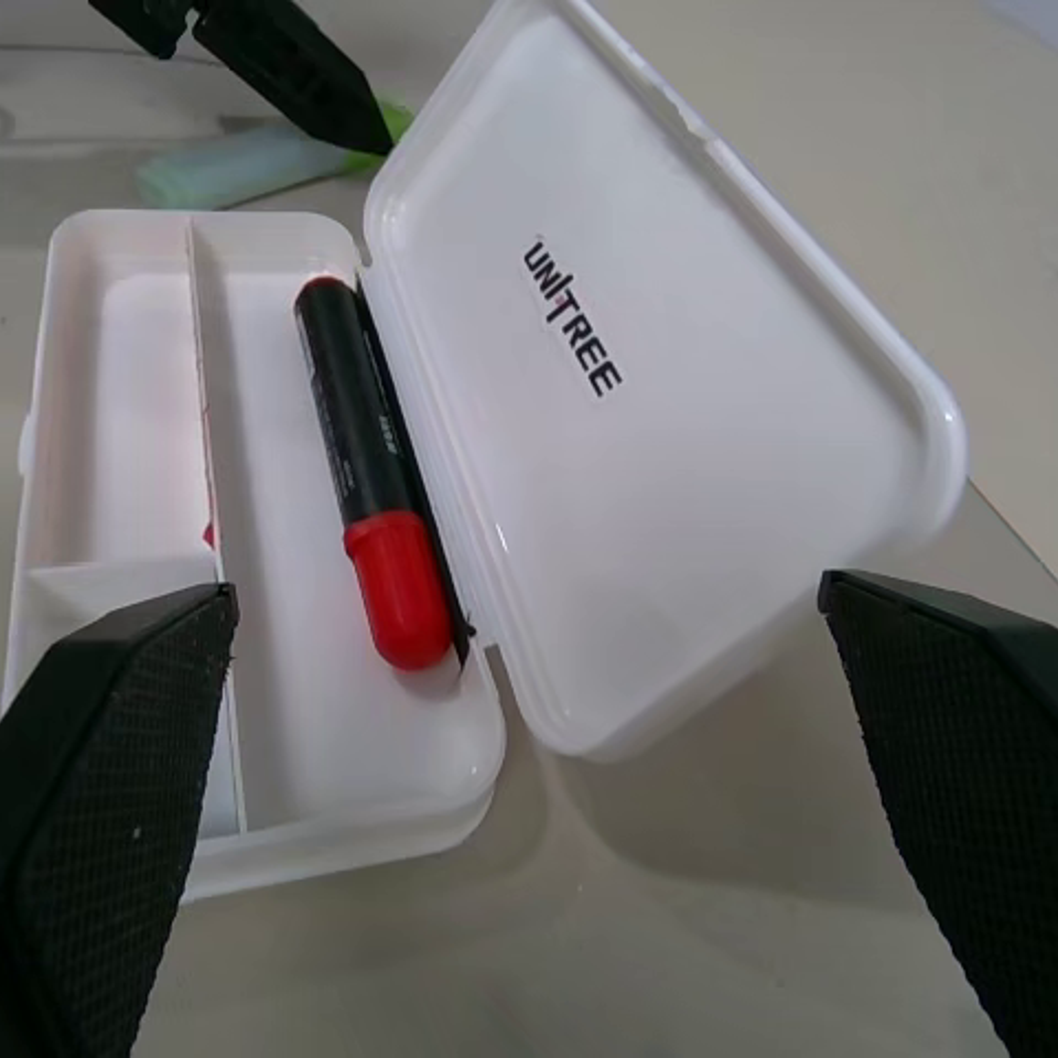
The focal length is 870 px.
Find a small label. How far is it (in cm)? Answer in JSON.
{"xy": [567, 318], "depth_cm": 18.9}
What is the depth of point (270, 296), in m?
0.26
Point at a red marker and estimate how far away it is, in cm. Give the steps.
Location: (384, 530)
Edges: (337, 483), (402, 464)
Apparent size = √((402 - 337)² + (483 - 464)²) = 68 px
True size ≈ 1.6 cm
Distance = focal length × true size / apparent size = 870 × 1.6 / 68 = 20.5 cm
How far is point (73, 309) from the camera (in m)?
0.24
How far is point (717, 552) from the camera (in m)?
0.14
